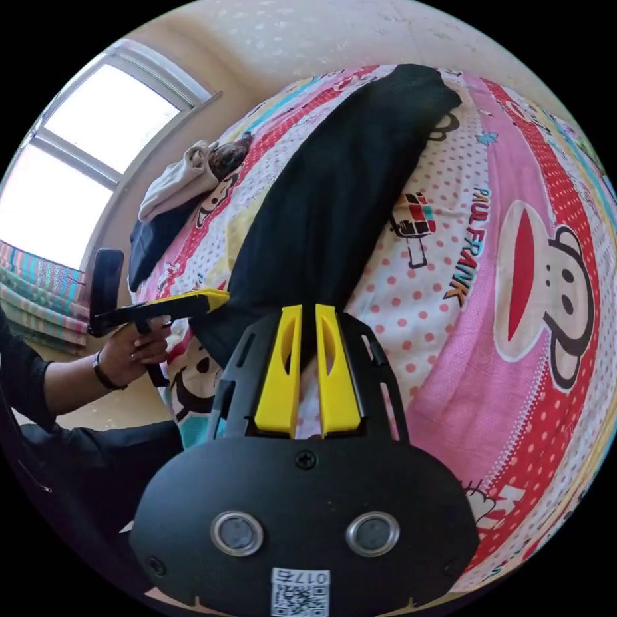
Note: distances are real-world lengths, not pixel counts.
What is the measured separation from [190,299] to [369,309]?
0.192 meters

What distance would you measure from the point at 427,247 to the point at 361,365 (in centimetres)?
15.2

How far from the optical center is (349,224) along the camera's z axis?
0.175 metres

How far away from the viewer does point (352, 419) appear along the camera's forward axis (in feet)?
0.193

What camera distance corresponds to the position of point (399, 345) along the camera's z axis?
146 millimetres

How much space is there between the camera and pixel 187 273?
31.9 centimetres

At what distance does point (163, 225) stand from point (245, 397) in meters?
0.597

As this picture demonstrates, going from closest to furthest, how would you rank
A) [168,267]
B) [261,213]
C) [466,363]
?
[466,363], [261,213], [168,267]

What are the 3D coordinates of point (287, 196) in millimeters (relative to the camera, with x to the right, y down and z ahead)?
(-26, -142, 210)

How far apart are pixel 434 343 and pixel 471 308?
0.049 meters

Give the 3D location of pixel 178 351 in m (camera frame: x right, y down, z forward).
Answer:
(-0.197, 0.063, 0.234)

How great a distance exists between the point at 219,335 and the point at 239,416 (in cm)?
15.8

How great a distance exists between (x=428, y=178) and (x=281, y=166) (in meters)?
0.253

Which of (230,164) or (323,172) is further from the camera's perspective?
(230,164)

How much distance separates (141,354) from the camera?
0.613 ft

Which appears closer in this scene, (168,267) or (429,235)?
(429,235)

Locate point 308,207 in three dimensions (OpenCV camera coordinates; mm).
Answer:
(0, -114, 193)

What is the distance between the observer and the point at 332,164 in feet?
0.649

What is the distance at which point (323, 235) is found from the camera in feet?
0.605

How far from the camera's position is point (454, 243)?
0.149m

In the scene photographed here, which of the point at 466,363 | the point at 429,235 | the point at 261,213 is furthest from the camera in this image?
the point at 261,213

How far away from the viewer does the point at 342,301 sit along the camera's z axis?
170mm
